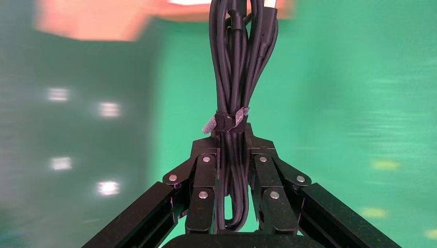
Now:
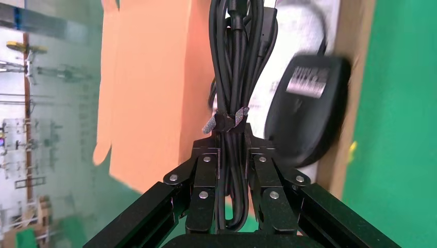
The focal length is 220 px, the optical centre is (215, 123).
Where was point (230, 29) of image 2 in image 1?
moved
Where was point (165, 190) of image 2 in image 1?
on the gripper
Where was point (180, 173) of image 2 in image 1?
on the gripper
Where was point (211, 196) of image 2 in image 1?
on the gripper
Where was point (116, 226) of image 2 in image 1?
on the gripper
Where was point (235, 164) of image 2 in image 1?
moved
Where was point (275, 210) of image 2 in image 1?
on the gripper
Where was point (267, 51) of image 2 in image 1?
on the gripper
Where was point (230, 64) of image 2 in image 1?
moved
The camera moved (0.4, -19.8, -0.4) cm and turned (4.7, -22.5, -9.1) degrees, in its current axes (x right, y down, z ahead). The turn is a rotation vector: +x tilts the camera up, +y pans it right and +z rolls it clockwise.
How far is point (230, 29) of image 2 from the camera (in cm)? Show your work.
Match in image 1: it moved, so can't triangulate
Depth ≈ 13.3 cm
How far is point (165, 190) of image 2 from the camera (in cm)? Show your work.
Match in image 1: it moves with the camera, so can't triangulate
Depth ≈ 9.6 cm
